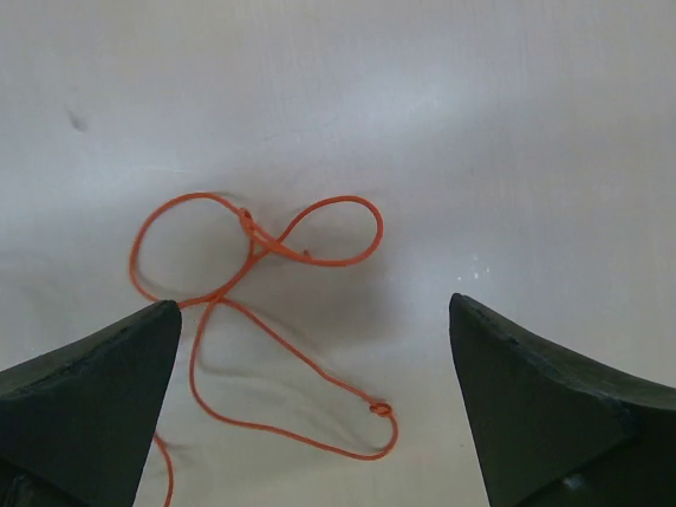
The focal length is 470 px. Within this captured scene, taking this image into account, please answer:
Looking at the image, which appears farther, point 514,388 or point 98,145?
point 98,145

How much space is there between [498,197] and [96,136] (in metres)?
0.163

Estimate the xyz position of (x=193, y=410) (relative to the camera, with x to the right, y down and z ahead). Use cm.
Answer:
(-6.1, 6.6, 19.6)

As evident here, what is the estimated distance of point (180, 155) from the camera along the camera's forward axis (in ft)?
0.584

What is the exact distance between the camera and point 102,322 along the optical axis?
0.185m

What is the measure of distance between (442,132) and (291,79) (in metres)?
0.064

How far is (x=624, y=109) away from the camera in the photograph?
0.659 feet

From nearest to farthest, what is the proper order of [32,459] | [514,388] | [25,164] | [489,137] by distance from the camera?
[32,459], [514,388], [25,164], [489,137]

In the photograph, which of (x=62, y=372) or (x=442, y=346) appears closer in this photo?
(x=62, y=372)

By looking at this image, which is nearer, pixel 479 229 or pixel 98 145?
pixel 98 145

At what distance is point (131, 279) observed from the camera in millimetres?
183

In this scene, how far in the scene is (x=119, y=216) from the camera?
0.179 metres

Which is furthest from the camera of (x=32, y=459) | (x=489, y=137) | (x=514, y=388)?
(x=489, y=137)

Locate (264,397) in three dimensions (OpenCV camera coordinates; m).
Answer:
(-0.032, 0.062, 0.200)

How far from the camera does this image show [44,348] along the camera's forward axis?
0.183 m

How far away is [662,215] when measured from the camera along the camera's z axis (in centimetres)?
21.2

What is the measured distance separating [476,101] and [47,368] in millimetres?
174

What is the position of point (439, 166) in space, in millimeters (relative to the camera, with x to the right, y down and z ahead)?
(42, -36, 193)

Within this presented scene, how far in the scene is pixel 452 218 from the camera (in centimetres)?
19.8

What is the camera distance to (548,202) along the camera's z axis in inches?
7.99

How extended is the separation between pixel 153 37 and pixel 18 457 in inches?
5.91

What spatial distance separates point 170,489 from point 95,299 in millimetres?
90

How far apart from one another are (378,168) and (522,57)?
0.246ft
